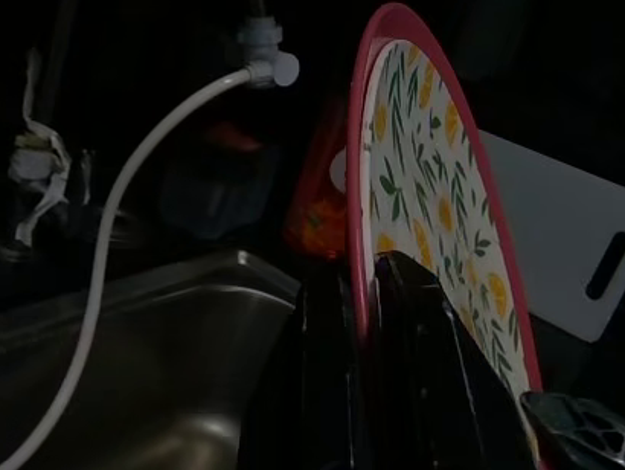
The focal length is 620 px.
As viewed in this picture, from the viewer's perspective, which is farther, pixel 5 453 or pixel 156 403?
pixel 156 403

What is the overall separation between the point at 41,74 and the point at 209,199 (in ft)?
0.813

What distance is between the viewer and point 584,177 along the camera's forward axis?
0.791m

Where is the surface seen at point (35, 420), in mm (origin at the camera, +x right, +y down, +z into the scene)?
(-223, 149, 501)

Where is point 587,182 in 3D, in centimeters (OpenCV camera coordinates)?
(35.3, -6.8, 79.0)

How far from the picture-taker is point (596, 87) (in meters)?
0.820

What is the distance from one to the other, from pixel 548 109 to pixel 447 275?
27.60 inches

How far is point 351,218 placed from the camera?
10.2 centimetres

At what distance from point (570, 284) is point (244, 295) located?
41.3cm

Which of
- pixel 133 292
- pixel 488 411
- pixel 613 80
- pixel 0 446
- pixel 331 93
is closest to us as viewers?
pixel 488 411

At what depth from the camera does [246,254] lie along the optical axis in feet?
2.316

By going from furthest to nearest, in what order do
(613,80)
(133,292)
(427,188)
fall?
(613,80)
(133,292)
(427,188)

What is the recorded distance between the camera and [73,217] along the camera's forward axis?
18.39 inches

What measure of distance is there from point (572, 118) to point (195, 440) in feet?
2.039

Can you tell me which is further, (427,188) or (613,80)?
(613,80)

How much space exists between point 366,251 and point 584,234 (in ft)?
2.498

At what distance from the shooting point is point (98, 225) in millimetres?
544

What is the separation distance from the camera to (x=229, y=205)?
0.694 metres

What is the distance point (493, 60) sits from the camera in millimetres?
863

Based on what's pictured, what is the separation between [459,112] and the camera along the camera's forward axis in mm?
229

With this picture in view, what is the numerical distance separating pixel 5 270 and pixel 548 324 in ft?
2.047

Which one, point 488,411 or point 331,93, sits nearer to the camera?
point 488,411

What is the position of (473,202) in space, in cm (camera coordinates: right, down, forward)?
(6.0, -1.3, 23.1)
